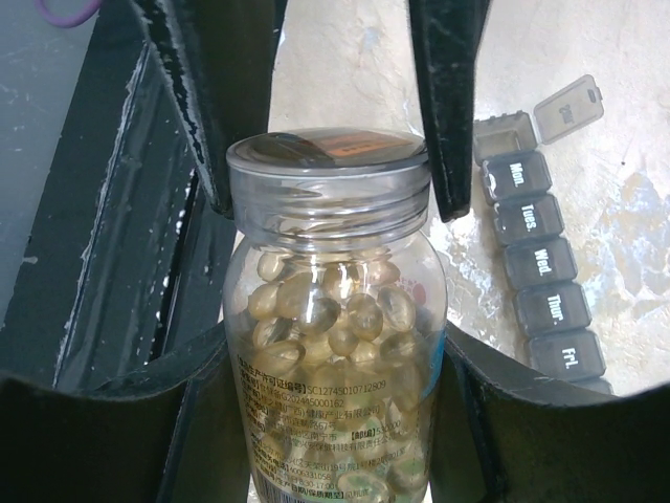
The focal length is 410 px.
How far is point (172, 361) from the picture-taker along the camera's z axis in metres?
0.088

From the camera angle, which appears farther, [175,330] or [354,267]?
[175,330]

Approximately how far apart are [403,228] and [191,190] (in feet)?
0.847

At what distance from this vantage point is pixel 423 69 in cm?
6.3

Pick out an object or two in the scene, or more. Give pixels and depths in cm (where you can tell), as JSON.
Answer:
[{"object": "containers", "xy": [536, 257], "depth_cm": 24.7}, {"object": "clear plastic bottle", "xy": [335, 420]}]

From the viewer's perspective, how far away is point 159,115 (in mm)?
308

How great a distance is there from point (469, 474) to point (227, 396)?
0.178 feet

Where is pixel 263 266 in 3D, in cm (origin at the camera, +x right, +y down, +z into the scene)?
(-1.5, 0.2, 7.8)

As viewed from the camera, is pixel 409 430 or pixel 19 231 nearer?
pixel 409 430

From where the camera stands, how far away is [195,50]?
0.067 metres

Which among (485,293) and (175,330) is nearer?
(485,293)

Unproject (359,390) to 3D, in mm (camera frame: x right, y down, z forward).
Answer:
(3, 25, 78)

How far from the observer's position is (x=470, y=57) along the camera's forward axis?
0.062m

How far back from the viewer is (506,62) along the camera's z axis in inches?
11.60

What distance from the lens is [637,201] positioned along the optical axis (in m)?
0.269

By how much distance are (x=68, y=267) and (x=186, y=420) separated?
0.280m

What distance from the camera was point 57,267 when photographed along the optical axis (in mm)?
291
